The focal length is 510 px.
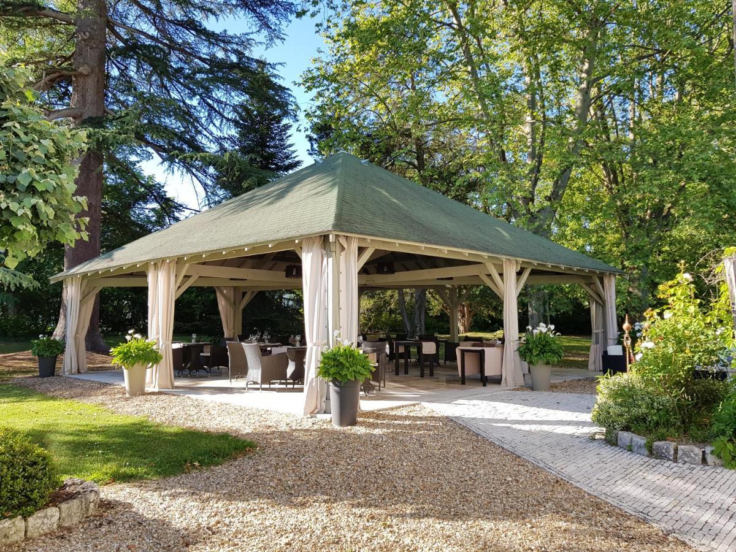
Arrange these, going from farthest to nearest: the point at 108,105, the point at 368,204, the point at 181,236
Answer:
the point at 108,105 → the point at 181,236 → the point at 368,204

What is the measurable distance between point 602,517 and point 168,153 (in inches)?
643

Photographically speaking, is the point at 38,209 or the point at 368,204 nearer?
the point at 38,209

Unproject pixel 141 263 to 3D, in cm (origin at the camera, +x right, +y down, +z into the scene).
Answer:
(-431, -24, 970)

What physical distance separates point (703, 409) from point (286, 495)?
4.44 m

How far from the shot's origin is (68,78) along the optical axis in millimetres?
17484

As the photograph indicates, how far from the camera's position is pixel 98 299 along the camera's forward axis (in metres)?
15.2

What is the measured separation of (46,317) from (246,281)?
1286cm

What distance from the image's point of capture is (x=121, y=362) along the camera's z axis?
8.63 meters

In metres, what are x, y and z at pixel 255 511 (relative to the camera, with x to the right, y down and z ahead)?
(-0.79, 1.66, 3.59)

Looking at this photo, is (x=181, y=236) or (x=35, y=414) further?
(x=181, y=236)

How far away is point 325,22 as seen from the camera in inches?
678

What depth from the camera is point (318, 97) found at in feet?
60.4

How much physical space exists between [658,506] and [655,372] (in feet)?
6.52

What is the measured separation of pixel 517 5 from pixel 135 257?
1376 cm

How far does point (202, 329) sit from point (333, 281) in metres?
13.5

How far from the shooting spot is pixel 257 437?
225 inches

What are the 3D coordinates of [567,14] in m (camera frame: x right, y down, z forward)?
(5.98, -7.84, 15.27)

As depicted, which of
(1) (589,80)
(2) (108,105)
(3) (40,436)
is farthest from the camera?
(2) (108,105)

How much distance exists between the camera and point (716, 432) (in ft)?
15.4

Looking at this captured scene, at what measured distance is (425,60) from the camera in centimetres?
1670

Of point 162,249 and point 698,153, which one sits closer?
point 162,249

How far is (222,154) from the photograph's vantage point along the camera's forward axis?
52.8 ft
